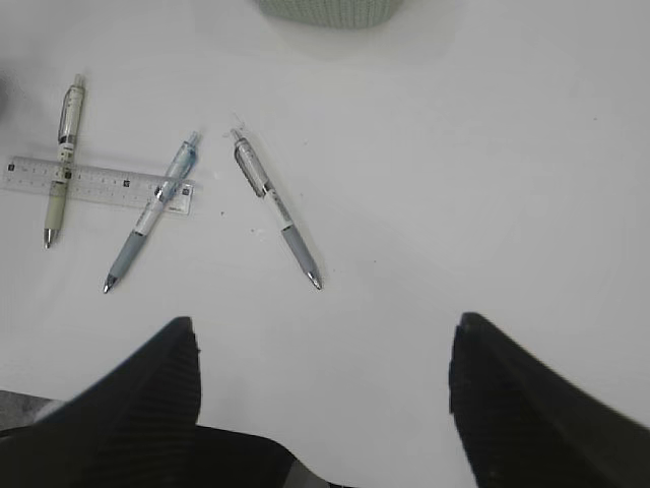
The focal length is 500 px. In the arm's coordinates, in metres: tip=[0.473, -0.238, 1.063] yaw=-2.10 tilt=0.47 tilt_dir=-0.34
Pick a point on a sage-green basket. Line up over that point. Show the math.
Sage-green basket: pixel (343, 14)
Where the gripper would land: (348, 270)
Error right in the image ≈ -0.004 m
Error up in the image ≈ 0.198 m
Image right, in the arm's axes = (cos(yaw), sin(yaw)) = (cos(-2.10), sin(-2.10)) = (-0.505, -0.863)
Image up, in the arm's axes = (-sin(yaw), cos(yaw)) = (0.863, -0.505)
Move = error right · image right + error up · image up = -0.004 · (-0.505, -0.863) + 0.198 · (0.863, -0.505) = (0.173, -0.097) m
New position = tip + move = (0.473, -0.238) + (0.173, -0.097) = (0.646, -0.335) m
Length of the move = √(0.173² + (-0.097)²) = 0.198 m
Already lined up (within 0.02 m)? 0.198 ≥ 0.02, so no
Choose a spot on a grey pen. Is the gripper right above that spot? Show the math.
Grey pen: pixel (247, 158)
Where the gripper would land: (348, 270)
Error right in the image ≈ -0.084 m
Error up in the image ≈ 0.091 m
Image right, in the arm's axes = (cos(yaw), sin(yaw)) = (cos(-2.10), sin(-2.10)) = (-0.505, -0.863)
Image up, in the arm's axes = (-sin(yaw), cos(yaw)) = (0.863, -0.505)
Move = error right · image right + error up · image up = -0.084 · (-0.505, -0.863) + 0.091 · (0.863, -0.505) = (0.121, 0.027) m
New position = tip + move = (0.473, -0.238) + (0.121, 0.027) = (0.594, -0.211) m
Length of the move = √(0.121² + 0.027²) = 0.124 m
Lined up (within 0.02 m)? 0.124 ≥ 0.02, so no
